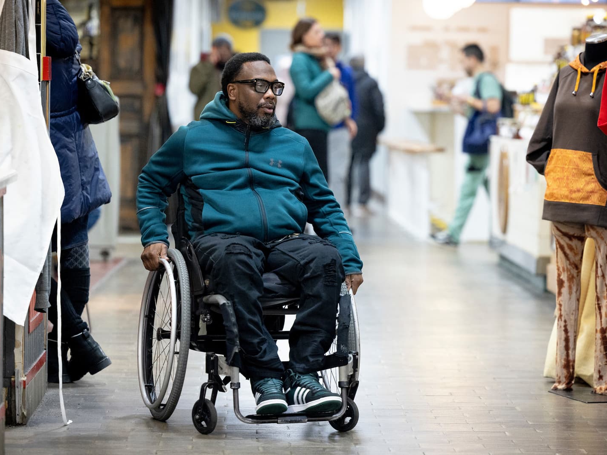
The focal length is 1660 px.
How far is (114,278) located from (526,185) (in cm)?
282

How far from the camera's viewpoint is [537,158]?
258 inches

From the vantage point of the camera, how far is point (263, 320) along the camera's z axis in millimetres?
5464

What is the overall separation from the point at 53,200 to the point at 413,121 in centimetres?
1483

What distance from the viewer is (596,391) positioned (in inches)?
252

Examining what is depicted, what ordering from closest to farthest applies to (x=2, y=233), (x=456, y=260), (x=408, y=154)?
(x=2, y=233)
(x=456, y=260)
(x=408, y=154)

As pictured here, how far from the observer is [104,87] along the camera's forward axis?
6.29 meters

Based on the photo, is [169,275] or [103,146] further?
[103,146]

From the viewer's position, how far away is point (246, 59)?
5.70 meters

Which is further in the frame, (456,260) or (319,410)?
(456,260)

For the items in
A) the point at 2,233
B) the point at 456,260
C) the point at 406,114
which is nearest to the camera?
the point at 2,233

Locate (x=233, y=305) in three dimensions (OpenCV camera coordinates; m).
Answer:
(-0.22, 0.24, 5.11)

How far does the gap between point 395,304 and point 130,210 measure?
16.8 ft

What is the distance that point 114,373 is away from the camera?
6.77 meters

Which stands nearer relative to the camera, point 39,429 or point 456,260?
point 39,429

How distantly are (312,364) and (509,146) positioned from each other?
6.91 meters

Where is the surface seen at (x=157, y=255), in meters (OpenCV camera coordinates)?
(-0.48, 0.09, 5.50)

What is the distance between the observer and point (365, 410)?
5.96m

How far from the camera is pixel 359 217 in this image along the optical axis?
714 inches

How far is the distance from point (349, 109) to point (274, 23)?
2893 centimetres

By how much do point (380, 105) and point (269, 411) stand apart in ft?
42.2

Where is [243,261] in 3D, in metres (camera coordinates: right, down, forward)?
(-0.19, 0.10, 5.15)

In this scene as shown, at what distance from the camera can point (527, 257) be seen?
36.2 ft
